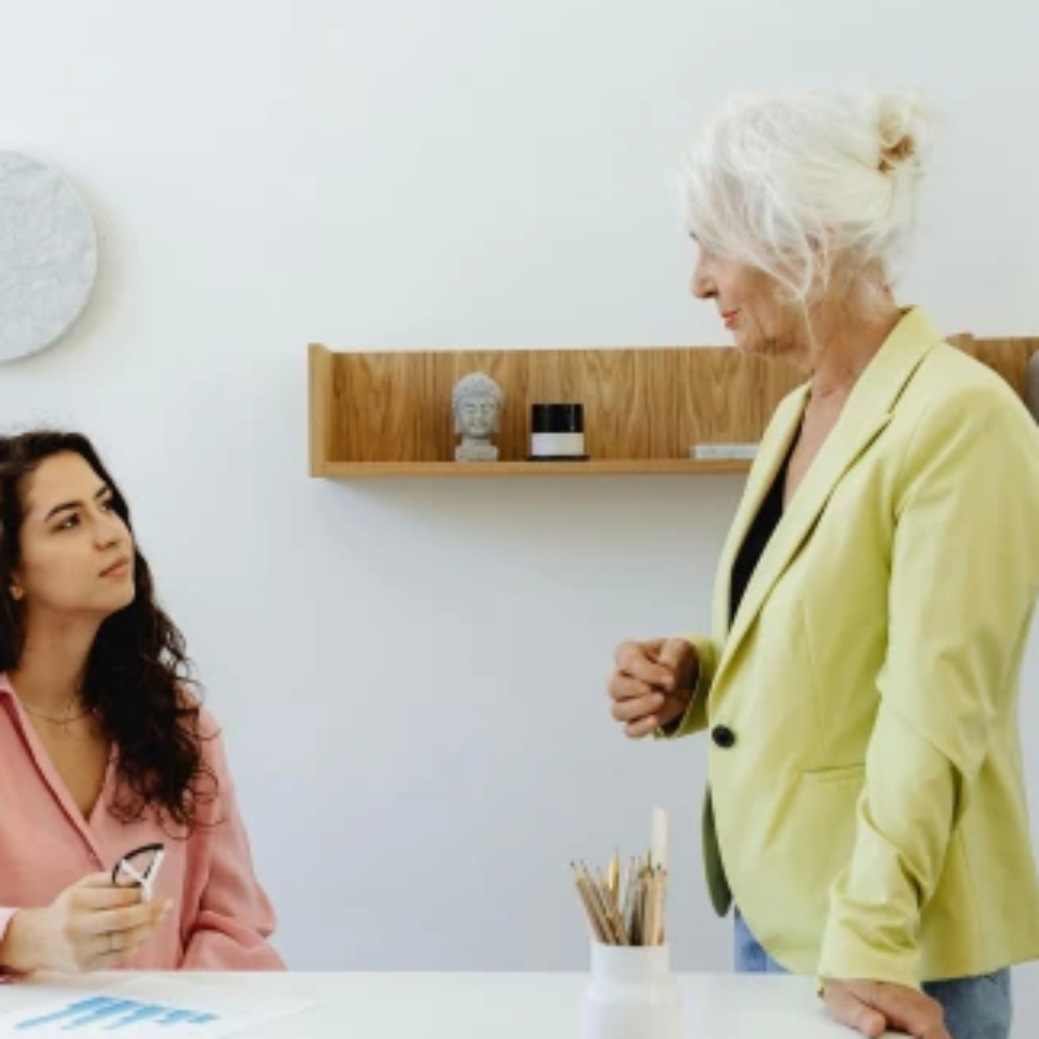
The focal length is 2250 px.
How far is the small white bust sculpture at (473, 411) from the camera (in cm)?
335.0
